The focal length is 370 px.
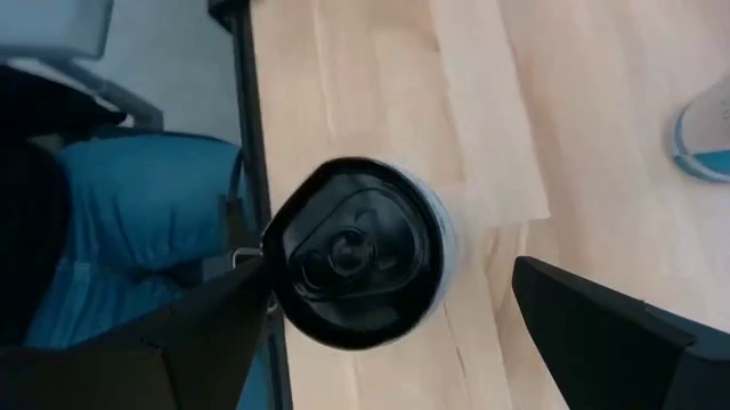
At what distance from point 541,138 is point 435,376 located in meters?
0.17

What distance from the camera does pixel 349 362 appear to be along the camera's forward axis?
24.8 centimetres

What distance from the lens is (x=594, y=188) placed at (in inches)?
8.67

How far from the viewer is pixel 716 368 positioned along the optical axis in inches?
2.06

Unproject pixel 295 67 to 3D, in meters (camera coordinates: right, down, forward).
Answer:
(-0.053, -0.111, 0.292)

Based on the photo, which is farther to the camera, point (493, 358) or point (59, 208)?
point (59, 208)

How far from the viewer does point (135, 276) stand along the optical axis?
1.521 feet

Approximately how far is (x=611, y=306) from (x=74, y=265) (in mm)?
537

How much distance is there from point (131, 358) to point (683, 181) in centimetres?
26.9

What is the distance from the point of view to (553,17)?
0.24 meters

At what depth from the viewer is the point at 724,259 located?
199mm

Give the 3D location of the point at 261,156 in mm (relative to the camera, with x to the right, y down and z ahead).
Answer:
(-77, -39, 282)

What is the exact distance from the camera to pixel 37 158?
426mm

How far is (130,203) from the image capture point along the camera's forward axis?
0.44 meters

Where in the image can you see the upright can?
(364,251)

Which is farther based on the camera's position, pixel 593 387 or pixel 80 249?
pixel 80 249

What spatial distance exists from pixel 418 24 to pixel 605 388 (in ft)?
0.84

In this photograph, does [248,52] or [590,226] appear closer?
[590,226]
